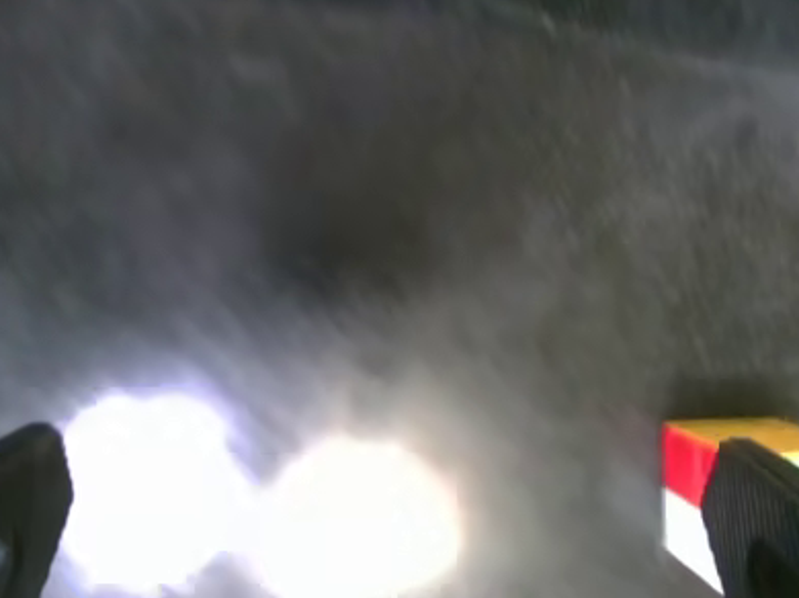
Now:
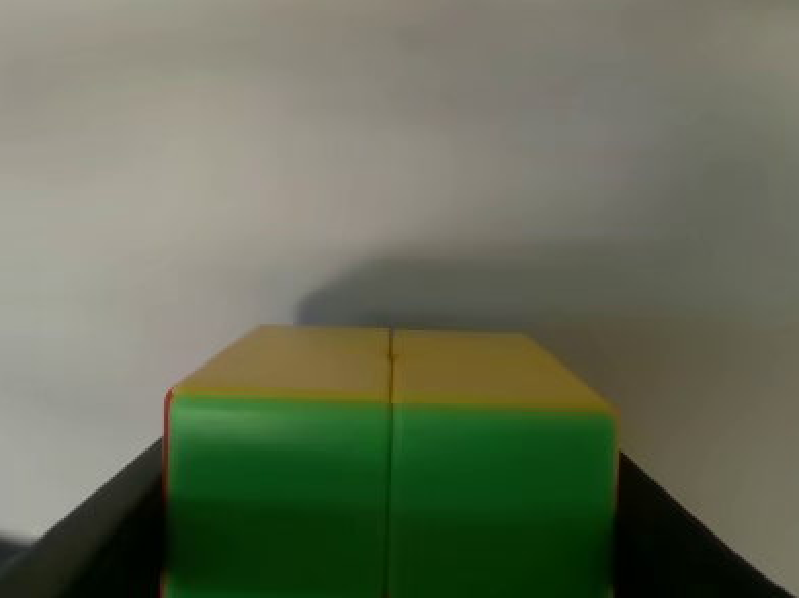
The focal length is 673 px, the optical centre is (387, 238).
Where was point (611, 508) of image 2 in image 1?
on the gripper
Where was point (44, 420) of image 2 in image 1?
out of view
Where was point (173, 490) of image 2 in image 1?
on the gripper
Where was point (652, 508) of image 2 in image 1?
on the gripper
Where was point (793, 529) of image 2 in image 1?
out of view
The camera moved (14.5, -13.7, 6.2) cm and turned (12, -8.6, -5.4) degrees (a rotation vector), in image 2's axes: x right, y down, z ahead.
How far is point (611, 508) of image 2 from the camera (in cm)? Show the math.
In image 1: it moves with the camera, so can't triangulate
Depth ≈ 8.2 cm
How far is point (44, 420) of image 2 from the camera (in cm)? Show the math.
In image 1: out of view, so can't triangulate
Depth ≈ 13.7 cm
